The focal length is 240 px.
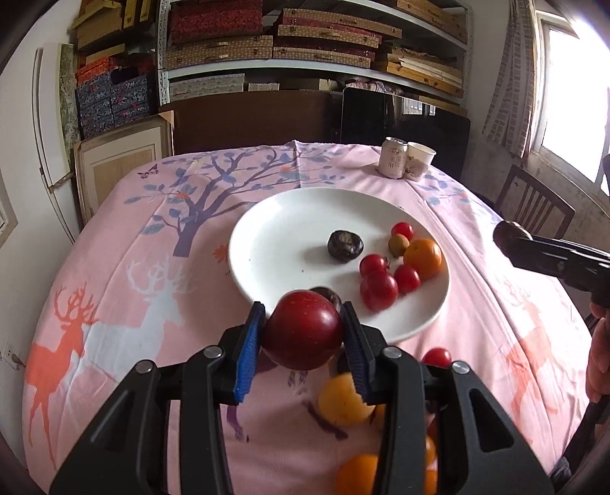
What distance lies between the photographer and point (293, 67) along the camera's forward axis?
3.011 feet

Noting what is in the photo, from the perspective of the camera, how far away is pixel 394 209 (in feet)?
1.08

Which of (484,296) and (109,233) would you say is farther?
(109,233)

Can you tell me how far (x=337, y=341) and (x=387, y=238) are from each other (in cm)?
24.2

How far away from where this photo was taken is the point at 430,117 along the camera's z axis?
108.9 cm

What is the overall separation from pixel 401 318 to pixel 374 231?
0.489ft

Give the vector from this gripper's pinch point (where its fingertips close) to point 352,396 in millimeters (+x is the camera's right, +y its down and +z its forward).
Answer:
(34, 62, 2)

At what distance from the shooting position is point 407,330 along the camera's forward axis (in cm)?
18.5

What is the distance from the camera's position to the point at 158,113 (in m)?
0.88

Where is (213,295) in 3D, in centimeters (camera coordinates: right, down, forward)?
(-9.4, 4.7, 23.5)

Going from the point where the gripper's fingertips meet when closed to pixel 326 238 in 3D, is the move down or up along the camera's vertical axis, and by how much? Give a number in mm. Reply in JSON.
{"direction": "up", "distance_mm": 51}

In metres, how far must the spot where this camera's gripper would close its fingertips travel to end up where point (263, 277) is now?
0.12

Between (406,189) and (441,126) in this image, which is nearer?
(406,189)

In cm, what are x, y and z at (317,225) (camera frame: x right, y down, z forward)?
(2.2, -3.5, 32.2)

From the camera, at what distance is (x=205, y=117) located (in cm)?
96.5

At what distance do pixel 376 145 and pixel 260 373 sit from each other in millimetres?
1264

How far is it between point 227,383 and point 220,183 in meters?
0.42

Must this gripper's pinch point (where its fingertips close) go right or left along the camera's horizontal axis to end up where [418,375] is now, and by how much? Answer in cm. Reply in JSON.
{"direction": "right", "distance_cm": 3.8}

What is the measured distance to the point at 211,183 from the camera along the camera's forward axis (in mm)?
424

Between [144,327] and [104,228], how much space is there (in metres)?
0.24

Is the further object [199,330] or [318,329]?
[199,330]

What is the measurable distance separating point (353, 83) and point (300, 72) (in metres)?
0.31

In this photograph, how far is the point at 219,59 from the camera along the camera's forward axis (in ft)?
2.61

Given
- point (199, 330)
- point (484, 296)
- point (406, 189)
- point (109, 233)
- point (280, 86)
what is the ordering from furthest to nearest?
point (280, 86), point (406, 189), point (109, 233), point (484, 296), point (199, 330)

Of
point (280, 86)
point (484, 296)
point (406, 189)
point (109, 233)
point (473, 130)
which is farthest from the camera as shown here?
point (473, 130)

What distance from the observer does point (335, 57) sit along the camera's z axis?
35.71 inches

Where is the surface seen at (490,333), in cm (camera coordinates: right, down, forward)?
(22.6, 9.9, 20.0)
